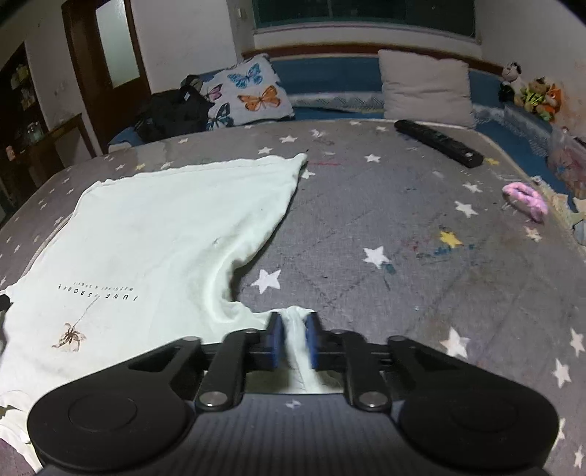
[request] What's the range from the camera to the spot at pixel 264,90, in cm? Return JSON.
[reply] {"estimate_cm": 135.2}
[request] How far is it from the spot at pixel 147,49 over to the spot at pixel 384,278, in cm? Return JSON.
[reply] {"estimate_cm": 235.3}
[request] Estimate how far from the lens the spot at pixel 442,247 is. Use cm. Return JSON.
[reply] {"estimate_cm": 20.9}
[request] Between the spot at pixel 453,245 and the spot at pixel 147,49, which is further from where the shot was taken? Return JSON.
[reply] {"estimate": "spot at pixel 147,49"}
